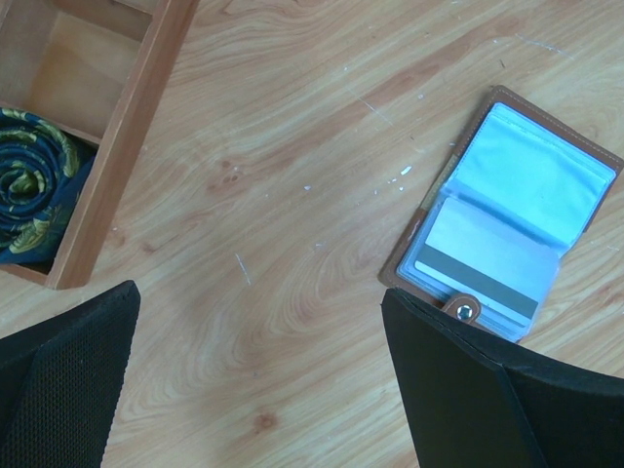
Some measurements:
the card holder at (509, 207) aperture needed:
3.9 in.
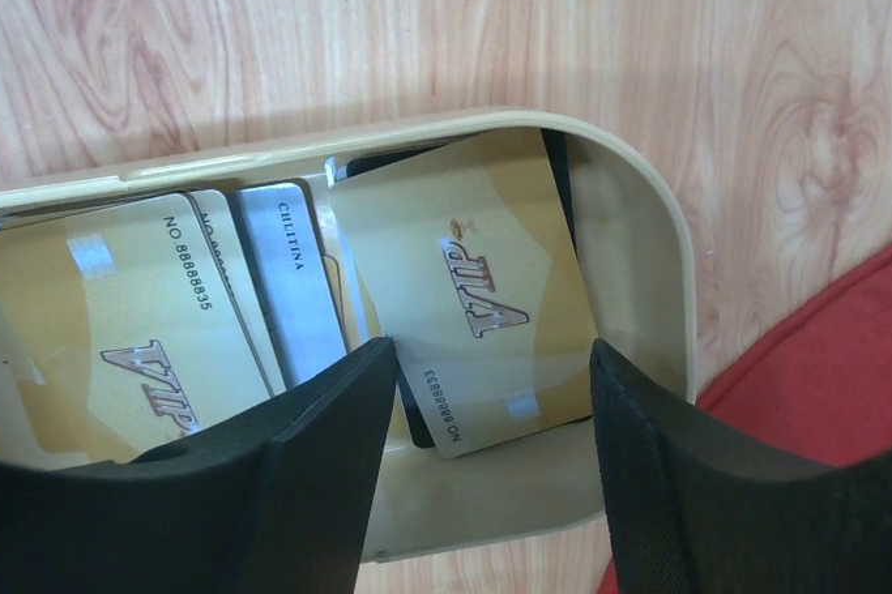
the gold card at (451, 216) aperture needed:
2.1 in.
